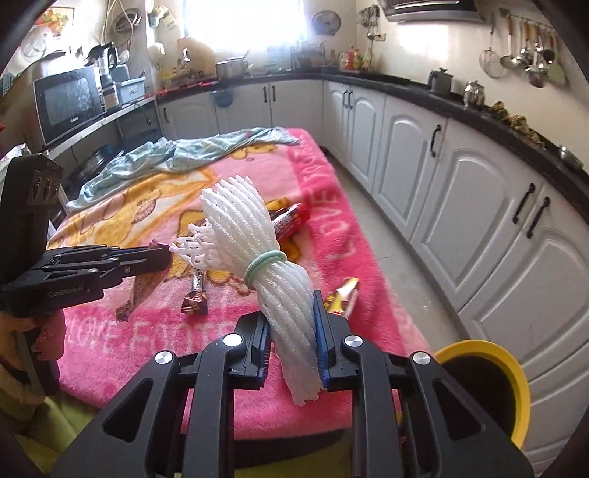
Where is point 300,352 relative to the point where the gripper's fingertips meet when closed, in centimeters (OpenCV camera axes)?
(0.2, 1.4, -3.6)

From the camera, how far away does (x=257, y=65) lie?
1528 mm

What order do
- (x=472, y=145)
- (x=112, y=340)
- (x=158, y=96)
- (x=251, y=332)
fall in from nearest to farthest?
(x=251, y=332) → (x=112, y=340) → (x=472, y=145) → (x=158, y=96)

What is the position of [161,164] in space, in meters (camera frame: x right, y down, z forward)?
(-0.373, -0.219, 0.535)

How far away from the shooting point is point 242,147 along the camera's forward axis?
608 millimetres

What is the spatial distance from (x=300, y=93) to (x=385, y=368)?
71.44 inches

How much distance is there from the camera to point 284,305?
0.09 metres

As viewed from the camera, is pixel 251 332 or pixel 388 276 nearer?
pixel 251 332

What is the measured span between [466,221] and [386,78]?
39.73 inches

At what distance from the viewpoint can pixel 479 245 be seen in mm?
534

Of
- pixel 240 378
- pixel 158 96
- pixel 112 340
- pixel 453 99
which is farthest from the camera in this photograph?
pixel 158 96

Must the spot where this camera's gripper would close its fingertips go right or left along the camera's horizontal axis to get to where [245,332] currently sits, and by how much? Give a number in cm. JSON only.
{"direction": "left", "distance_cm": 2.1}

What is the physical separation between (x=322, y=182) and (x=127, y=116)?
68.67 inches

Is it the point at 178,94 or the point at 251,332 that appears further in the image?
the point at 178,94

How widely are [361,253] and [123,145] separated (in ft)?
5.71

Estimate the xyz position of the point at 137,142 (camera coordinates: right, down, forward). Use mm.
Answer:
(-1077, -688, 1179)

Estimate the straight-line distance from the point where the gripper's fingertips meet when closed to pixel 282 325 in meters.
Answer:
0.04

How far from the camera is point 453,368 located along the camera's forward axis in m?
0.24

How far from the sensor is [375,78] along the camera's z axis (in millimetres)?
995

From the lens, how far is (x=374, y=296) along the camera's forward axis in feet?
0.80

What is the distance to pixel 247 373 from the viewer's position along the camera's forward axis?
0.07 m

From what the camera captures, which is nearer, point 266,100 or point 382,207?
point 382,207

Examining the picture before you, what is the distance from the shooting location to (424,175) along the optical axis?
29.34 inches

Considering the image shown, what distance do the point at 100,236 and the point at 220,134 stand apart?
4.679ft

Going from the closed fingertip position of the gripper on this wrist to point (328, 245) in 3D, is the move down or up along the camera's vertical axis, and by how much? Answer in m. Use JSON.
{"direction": "up", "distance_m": 0.032}

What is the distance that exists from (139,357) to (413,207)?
1.02 meters

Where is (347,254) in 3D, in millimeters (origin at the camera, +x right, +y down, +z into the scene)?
(75, 17, 303)
